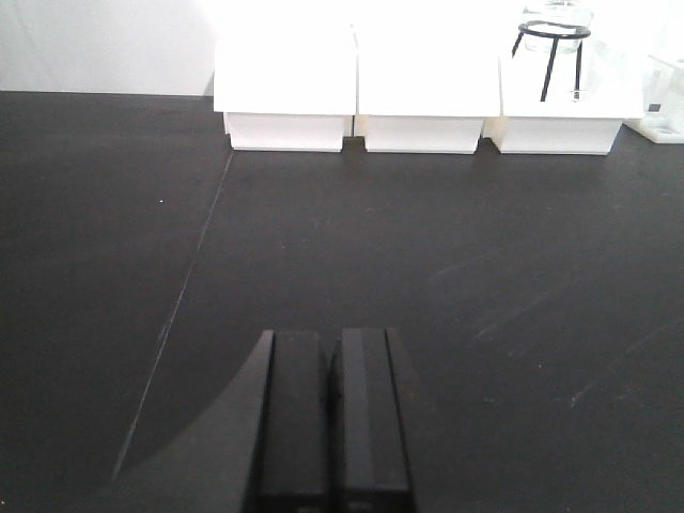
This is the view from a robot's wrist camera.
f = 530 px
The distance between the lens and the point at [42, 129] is 26 inches.
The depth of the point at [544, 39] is 24 inches.
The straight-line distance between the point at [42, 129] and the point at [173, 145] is 7 inches.
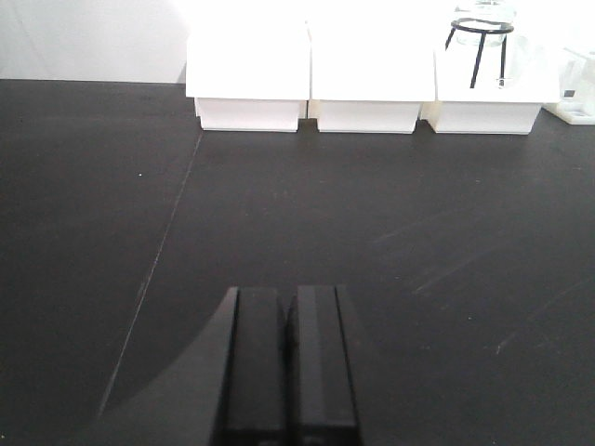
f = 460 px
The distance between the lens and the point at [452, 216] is 18 inches.
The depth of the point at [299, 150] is 23 inches.
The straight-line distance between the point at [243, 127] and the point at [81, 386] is 16 inches.
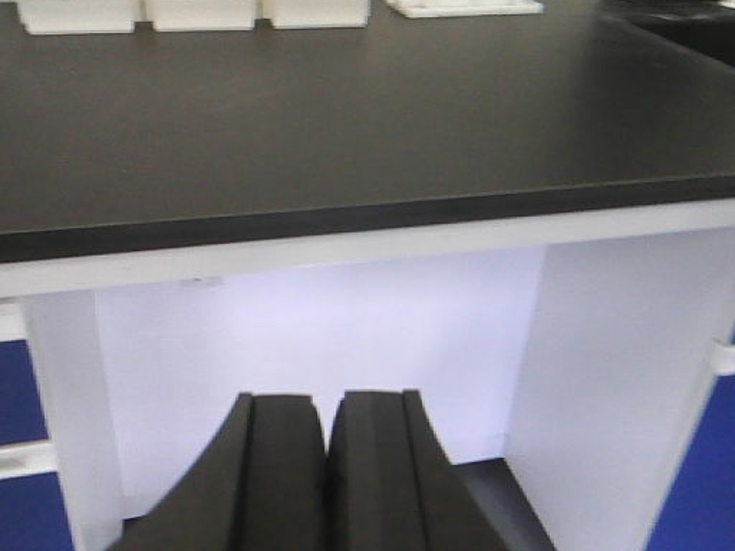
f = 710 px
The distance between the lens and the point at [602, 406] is 39 inches.
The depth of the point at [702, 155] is 25 inches.
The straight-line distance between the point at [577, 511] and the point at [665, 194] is 26 inches.
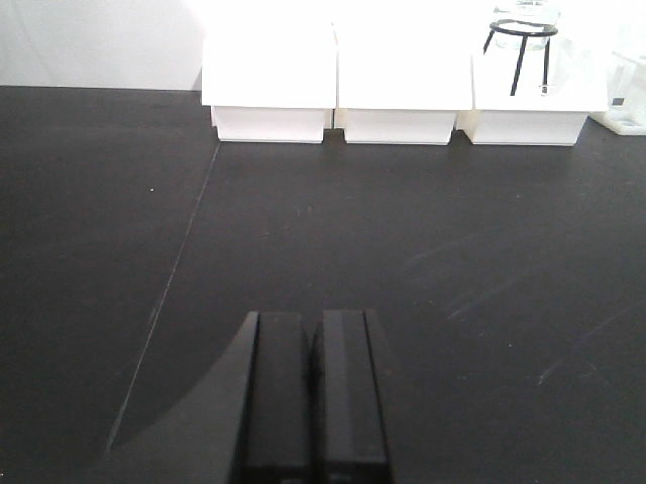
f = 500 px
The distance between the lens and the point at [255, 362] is 4 inches.
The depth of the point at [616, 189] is 21 inches.
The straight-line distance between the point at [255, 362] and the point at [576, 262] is 16 inches.
